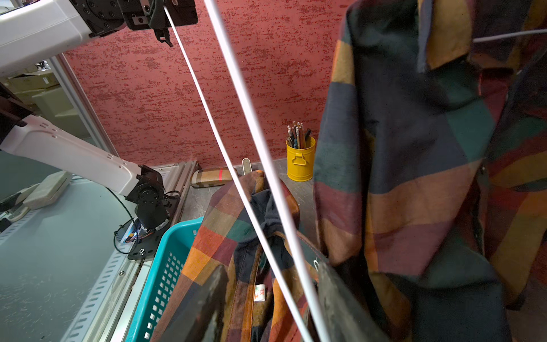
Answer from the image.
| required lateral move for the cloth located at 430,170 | Right |
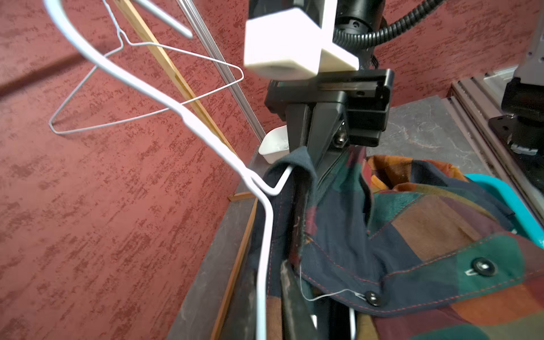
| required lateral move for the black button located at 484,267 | Right |
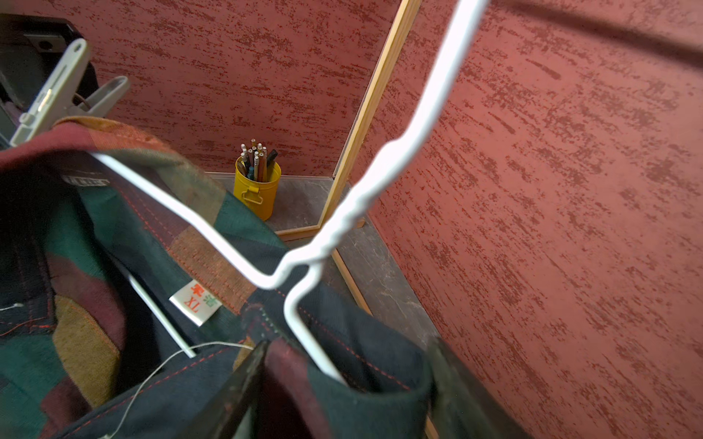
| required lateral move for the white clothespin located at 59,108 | Left |
